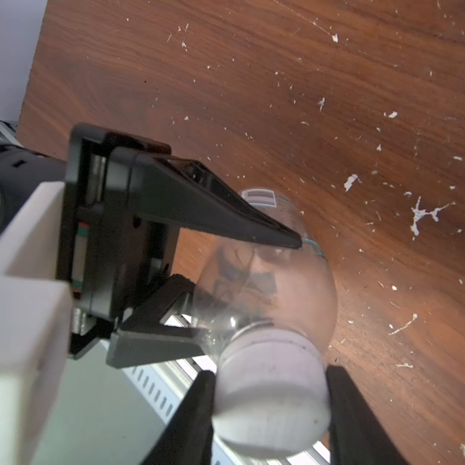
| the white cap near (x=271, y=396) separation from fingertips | 0.02 m. |
